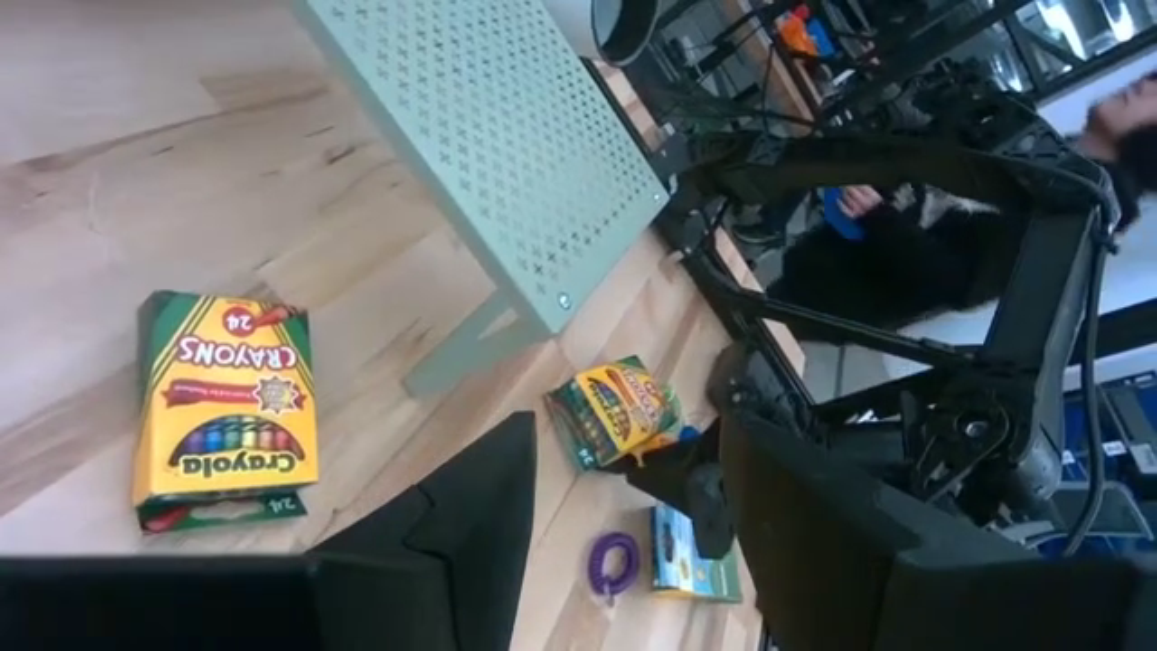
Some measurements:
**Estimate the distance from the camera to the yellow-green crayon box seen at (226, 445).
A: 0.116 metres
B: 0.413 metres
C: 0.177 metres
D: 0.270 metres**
D

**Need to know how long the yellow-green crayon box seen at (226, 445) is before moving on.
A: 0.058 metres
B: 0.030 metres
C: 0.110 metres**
C

